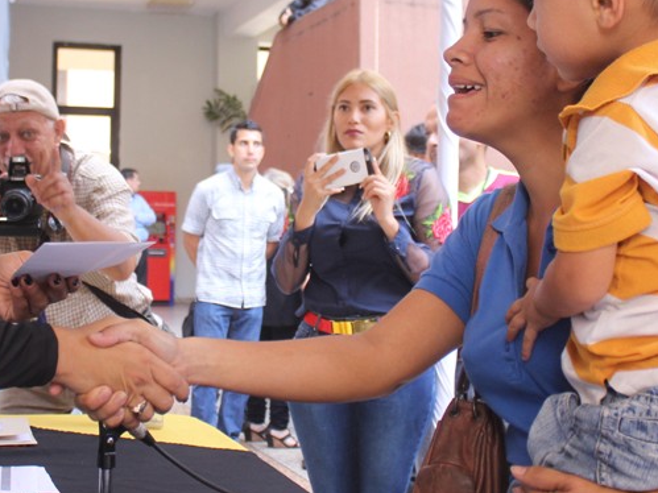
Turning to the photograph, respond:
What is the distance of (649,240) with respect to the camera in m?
1.26

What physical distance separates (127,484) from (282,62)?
11386 mm

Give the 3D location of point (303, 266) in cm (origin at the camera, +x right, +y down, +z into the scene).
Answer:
(-8, 7, 346)

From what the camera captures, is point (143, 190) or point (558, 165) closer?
point (558, 165)

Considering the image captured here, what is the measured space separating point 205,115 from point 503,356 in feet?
57.9

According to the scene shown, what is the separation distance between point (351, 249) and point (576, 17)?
6.89ft

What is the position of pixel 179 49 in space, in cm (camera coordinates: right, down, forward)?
(-271, -359, 1878)

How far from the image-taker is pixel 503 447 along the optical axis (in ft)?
4.86

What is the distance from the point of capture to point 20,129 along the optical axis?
3.13m

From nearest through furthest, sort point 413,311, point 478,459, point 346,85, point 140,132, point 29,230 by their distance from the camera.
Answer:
point 478,459, point 413,311, point 29,230, point 346,85, point 140,132

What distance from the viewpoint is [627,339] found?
126 cm

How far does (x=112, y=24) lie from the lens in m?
18.5

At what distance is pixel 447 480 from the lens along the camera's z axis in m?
1.45

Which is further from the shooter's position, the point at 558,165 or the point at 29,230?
the point at 29,230

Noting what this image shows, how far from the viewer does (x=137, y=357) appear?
5.36ft

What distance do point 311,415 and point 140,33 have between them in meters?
16.3

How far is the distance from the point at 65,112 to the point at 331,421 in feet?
52.5

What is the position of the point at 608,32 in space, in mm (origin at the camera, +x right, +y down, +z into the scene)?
(353, -272, 1326)

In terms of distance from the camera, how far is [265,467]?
2116 mm

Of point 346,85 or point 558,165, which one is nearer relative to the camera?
point 558,165

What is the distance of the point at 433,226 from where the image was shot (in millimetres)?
3613

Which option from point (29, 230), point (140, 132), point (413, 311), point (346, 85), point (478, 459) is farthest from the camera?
point (140, 132)

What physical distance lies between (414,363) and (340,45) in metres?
9.45
